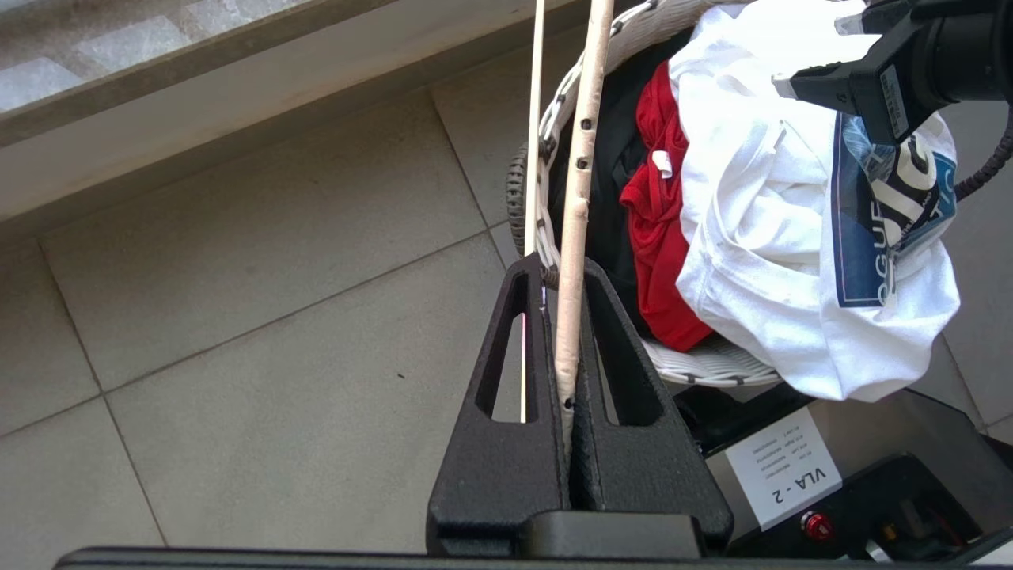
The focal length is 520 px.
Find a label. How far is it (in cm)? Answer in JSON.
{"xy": [782, 461], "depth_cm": 53.2}
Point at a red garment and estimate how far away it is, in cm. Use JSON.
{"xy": [652, 195], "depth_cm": 44.5}
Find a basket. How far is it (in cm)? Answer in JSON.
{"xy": [715, 365], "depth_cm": 47.9}
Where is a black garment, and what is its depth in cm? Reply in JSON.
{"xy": [620, 153], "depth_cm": 46.5}
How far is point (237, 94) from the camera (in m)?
0.591
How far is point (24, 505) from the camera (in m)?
0.702
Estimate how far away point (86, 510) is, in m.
0.708
